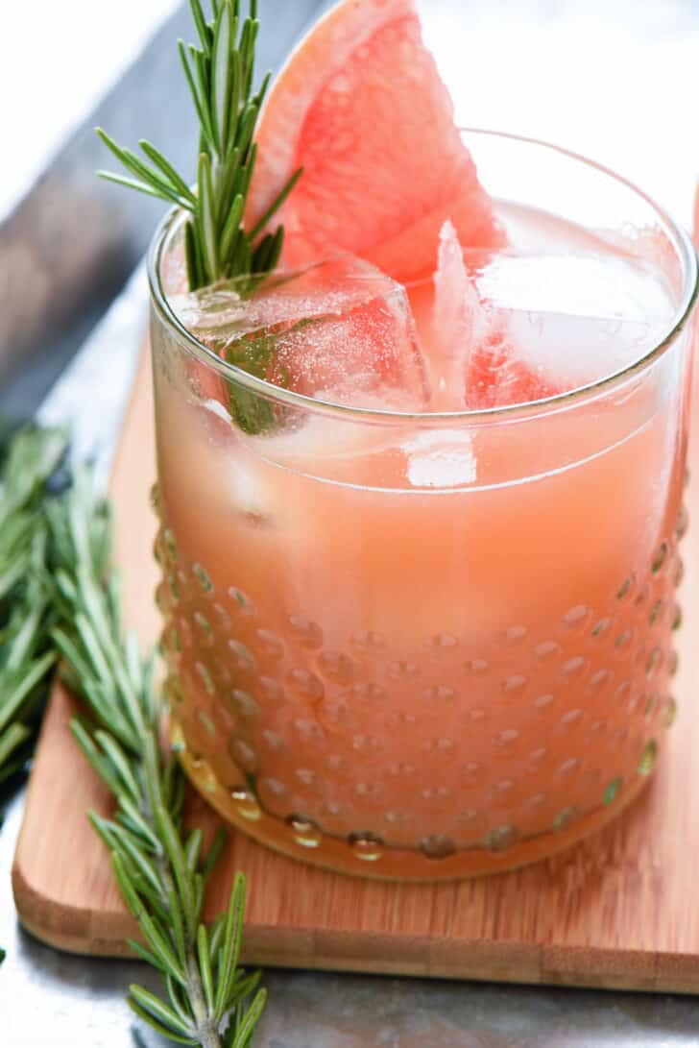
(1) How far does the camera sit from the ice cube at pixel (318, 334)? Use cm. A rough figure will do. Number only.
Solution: 36
